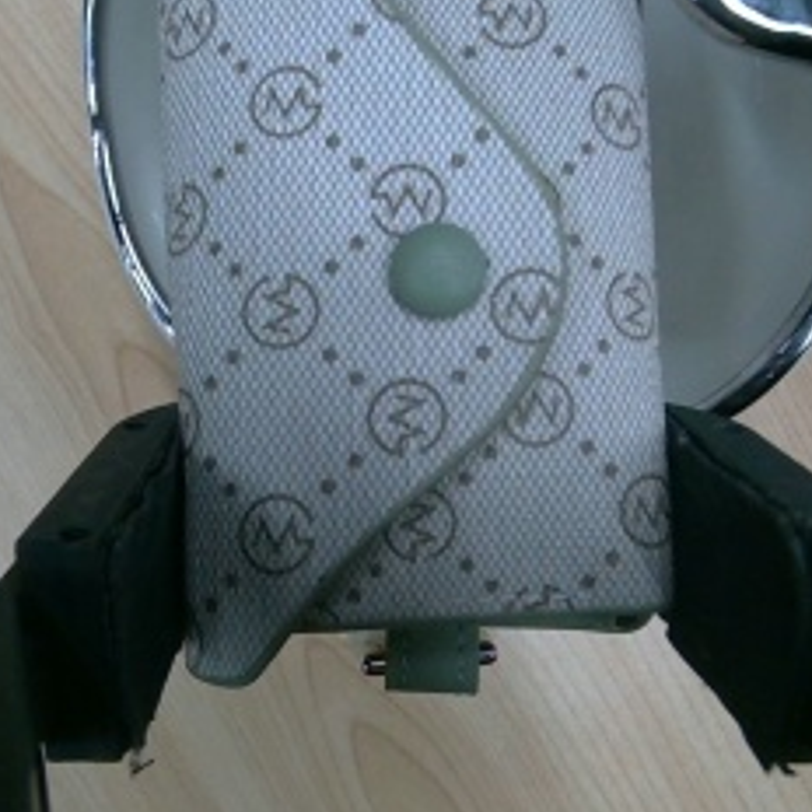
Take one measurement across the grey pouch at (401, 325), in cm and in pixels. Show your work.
Physical span ≈ 5.3 cm
Edges: (176, 335), (652, 314)
Apparent span = sqrt((652 - 176)^2 + (335 - 314)^2) = 476 px
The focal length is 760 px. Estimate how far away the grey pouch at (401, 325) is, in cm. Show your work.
Distance = focal length * physical span / apparent span = 760 * 5.3 / 476 = 8.5 cm
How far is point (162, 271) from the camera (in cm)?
13.7
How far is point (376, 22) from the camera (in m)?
0.083
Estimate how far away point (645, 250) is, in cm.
8.6
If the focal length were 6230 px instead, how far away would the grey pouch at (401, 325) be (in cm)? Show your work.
Distance = focal length * physical span / apparent span = 6230 * 5.3 / 476 = 69.4 cm
